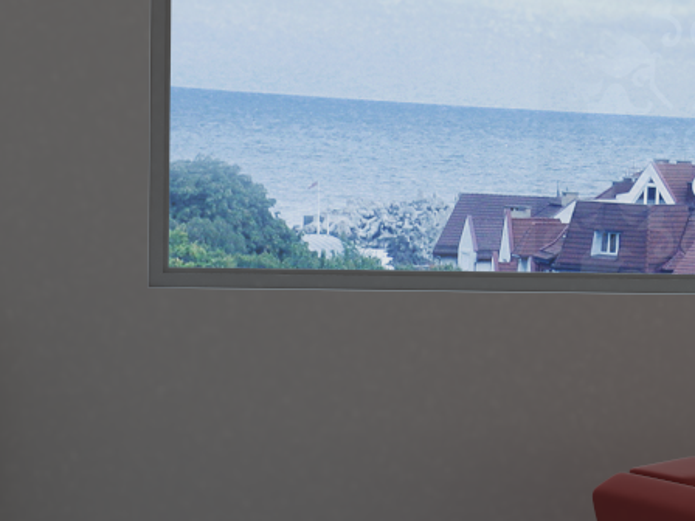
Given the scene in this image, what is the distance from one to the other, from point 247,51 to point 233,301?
0.90m

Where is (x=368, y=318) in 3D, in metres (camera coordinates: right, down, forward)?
(0.07, 0.21, 4.89)

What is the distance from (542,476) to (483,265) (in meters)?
0.80

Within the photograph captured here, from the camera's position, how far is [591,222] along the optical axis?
5.11m

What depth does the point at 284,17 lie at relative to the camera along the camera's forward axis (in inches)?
196

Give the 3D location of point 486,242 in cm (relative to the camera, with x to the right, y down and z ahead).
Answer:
(51, -6, 507)

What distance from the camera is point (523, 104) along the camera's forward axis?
508cm

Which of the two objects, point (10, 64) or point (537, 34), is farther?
point (537, 34)

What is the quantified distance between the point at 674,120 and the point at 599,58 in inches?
14.2

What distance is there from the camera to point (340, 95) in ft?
16.4

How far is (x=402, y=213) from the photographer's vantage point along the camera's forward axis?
503 cm

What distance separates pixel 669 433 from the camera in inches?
198

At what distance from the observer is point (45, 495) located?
4.78 m

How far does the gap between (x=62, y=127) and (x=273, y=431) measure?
1.29 metres

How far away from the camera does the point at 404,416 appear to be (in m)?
4.92

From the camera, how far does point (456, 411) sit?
16.2ft

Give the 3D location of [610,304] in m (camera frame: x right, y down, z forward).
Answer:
(0.95, 0.16, 4.99)

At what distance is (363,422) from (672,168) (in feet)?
4.88

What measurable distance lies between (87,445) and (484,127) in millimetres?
1832

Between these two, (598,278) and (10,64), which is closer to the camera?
(10,64)

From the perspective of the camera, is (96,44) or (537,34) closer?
(96,44)
